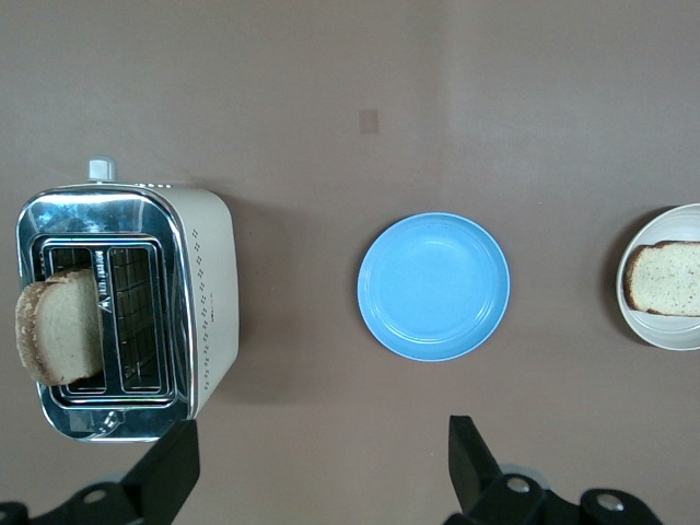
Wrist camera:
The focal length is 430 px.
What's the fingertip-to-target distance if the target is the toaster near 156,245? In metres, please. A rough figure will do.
0.28 m

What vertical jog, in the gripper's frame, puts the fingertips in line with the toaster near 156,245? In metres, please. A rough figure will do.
up 0.06 m

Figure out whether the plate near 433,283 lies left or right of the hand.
right

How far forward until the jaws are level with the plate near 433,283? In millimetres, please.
403 mm

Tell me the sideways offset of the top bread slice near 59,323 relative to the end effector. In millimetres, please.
left 245 mm

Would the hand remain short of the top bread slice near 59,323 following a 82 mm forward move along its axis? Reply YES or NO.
YES

